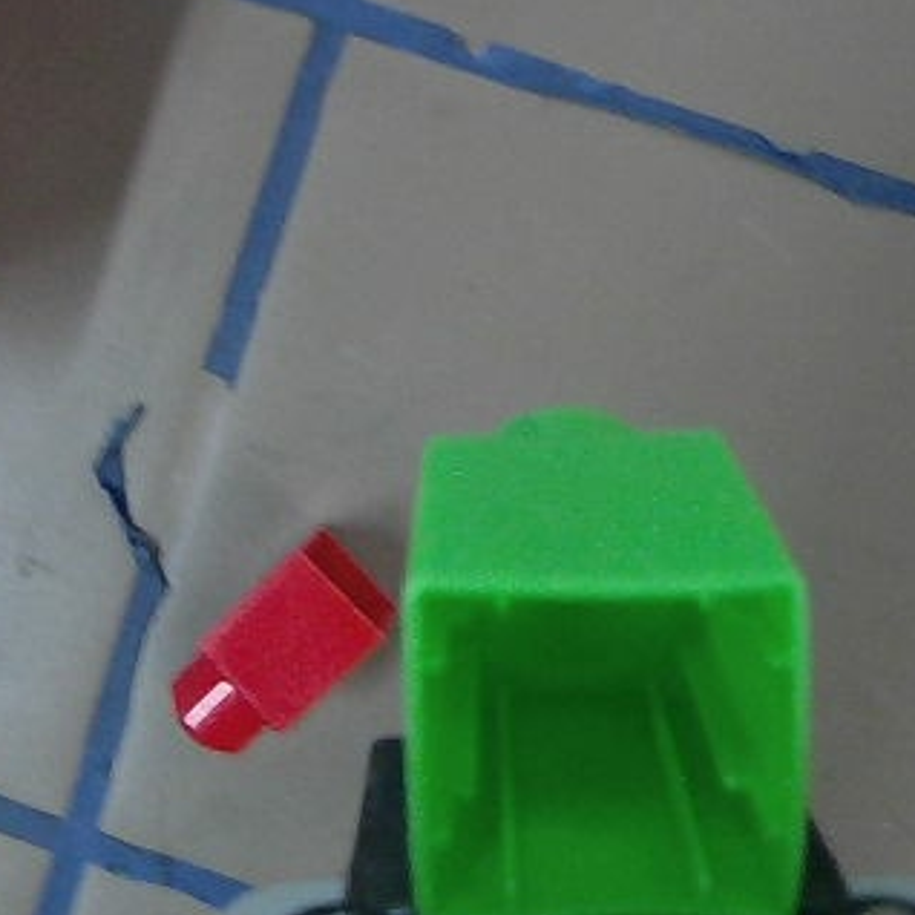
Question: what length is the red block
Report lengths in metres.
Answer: 0.059 metres.

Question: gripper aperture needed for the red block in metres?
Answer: 0.030 metres.

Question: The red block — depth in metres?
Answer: 0.333 metres.

